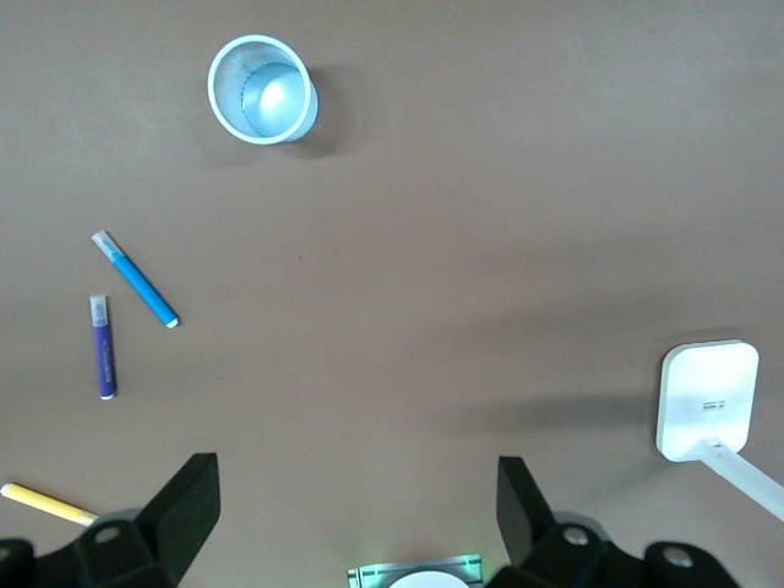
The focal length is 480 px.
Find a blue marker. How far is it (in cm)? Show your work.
Position in the image: (113, 251)
Endpoints: (96, 232), (174, 325)
Size in pixels = √((174 − 96)² + (325 − 232)²) = 121 px
Physical size ≈ 13.5 cm
Distance from the camera = focal length × physical size ÷ size in pixels = 480 × 13.5 ÷ 121 = 53.6 cm
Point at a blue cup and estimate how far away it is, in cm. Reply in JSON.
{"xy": [260, 86], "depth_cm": 48.5}
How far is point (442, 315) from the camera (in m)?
0.577
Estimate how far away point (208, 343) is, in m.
0.574
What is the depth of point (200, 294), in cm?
55.9
